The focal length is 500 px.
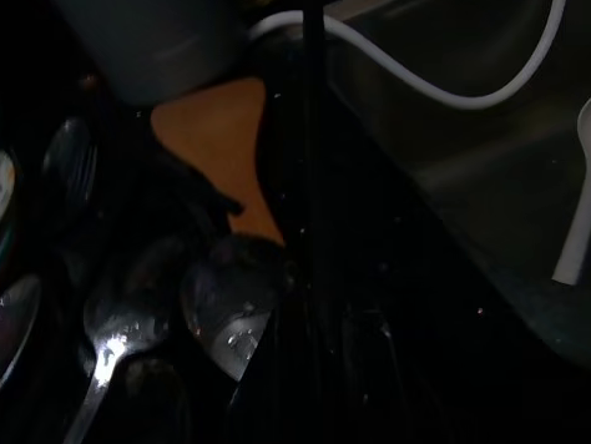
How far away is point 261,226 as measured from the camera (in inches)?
8.44

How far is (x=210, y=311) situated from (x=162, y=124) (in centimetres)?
17.2

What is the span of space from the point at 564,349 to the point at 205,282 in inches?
4.96

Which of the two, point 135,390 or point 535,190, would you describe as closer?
point 135,390

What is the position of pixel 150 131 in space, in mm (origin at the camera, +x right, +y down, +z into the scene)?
(-93, -57, 316)

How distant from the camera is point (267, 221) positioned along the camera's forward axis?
0.216 metres

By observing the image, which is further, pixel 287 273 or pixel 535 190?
pixel 535 190

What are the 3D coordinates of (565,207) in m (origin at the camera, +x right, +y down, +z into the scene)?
(0.259, -0.014, 0.481)

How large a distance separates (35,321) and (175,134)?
138 mm

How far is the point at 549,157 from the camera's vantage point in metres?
0.520

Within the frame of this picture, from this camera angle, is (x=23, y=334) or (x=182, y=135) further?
(x=182, y=135)

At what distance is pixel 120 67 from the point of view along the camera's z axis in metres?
0.341

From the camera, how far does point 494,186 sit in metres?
0.518

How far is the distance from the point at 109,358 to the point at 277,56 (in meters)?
0.258

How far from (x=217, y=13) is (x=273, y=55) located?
50mm

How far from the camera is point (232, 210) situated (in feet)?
0.740

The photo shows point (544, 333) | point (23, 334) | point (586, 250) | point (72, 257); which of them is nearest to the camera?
point (544, 333)

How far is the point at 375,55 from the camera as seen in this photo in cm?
42.6

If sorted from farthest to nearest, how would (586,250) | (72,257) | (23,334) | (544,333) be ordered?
(586,250) > (72,257) > (23,334) > (544,333)

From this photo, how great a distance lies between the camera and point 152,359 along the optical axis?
179mm

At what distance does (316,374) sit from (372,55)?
1.276 feet

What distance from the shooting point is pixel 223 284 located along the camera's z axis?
18.9 cm

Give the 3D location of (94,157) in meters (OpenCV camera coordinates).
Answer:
(-0.127, -0.040, 0.310)
